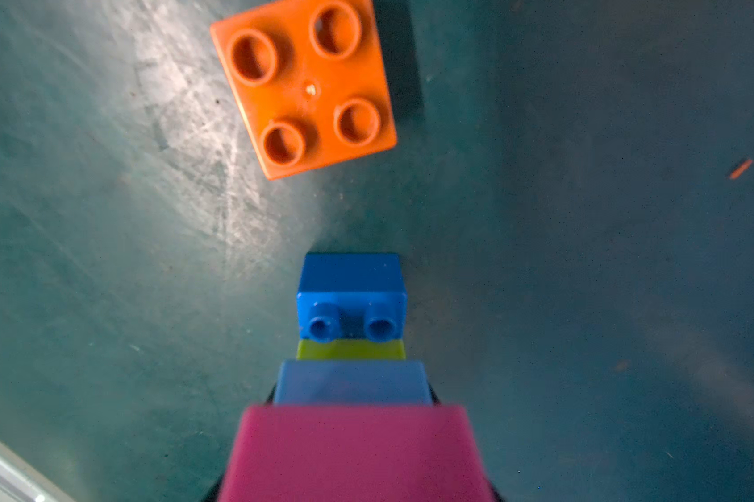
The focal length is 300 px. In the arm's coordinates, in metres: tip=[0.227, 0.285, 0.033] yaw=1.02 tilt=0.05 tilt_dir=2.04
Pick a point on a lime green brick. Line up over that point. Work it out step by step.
Lime green brick: pixel (346, 348)
Spot straight below the gripper: (354, 337)
Gap right in the image ≈ -0.005 m
Gap up in the image ≈ 0.021 m (measured in the arm's xy plane; from this camera angle, the point appears below the landing spot)
Image right, in the arm's axes = (cos(yaw), sin(yaw)) = (cos(1.02), sin(1.02)) = (0.523, 0.852)
Image up, in the arm's axes = (-sin(yaw), cos(yaw)) = (-0.852, 0.523)
Move = gap right · image right + gap up · image up = -0.005 · (0.523, 0.852) + 0.021 · (-0.852, 0.523) = (-0.021, 0.007) m
New position = tip + move = (0.227, 0.285) + (-0.021, 0.007) = (0.206, 0.292) m
Length of the move = √((-0.021)² + 0.007²) = 0.022 m
Already lined up (within 0.02 m)? 0.022 ≥ 0.02, so no
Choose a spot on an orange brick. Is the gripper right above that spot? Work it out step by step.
Orange brick: pixel (298, 49)
Spot straight below the gripper: (354, 337)
Gap right in the image ≈ -0.015 m
Gap up in the image ≈ 0.092 m
Image right, in the arm's axes = (cos(yaw), sin(yaw)) = (cos(1.02), sin(1.02)) = (0.523, 0.852)
Image up, in the arm's axes = (-sin(yaw), cos(yaw)) = (-0.852, 0.523)
Move = gap right · image right + gap up · image up = -0.015 · (0.523, 0.852) + 0.092 · (-0.852, 0.523) = (-0.086, 0.035) m
New position = tip + move = (0.227, 0.285) + (-0.086, 0.035) = (0.141, 0.320) m
Length of the move = √((-0.086)² + 0.035²) = 0.093 m
Lined up (within 0.02 m)? 0.093 ≥ 0.02, so no
